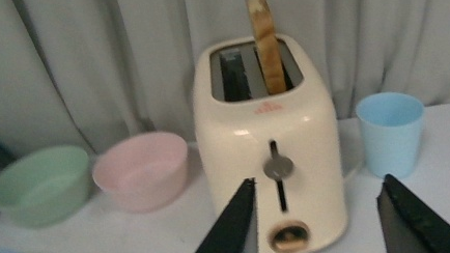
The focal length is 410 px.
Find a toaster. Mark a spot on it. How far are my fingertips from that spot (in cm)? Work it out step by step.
Where the fingertips would meet: at (298, 185), depth ≈ 10.0 cm
Toaster: at (278, 139), depth ≈ 33.9 cm
Forward = object depth - fingertip depth = 33.9 - 10.0 = 23.9 cm
Right of the fingertips ≈ 0.2 cm
Down from the fingertips ≈ 1.6 cm
Distance = sqrt(forward^2 + right^2 + down^2) = sqrt(23.9^2 + 0.2^2 + 1.6^2) = 24.0 cm
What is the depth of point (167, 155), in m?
0.56
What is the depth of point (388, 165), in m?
0.48
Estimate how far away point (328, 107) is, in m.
0.36
